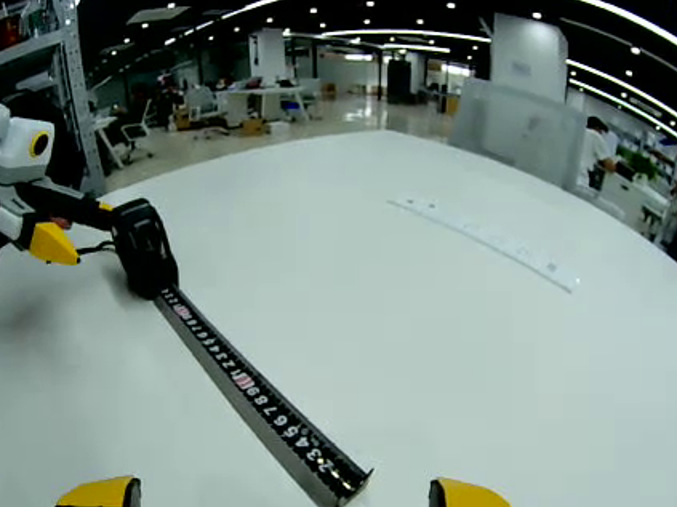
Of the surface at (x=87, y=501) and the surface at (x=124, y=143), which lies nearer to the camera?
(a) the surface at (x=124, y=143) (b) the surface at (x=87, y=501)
b

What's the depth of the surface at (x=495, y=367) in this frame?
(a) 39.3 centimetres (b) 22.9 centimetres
b

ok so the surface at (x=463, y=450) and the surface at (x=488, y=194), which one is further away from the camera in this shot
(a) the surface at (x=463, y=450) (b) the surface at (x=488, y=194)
b

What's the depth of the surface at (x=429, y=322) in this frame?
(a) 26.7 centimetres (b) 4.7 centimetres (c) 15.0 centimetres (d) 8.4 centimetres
a

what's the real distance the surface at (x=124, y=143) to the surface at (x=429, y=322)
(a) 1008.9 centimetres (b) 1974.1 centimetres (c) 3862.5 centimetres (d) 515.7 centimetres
d

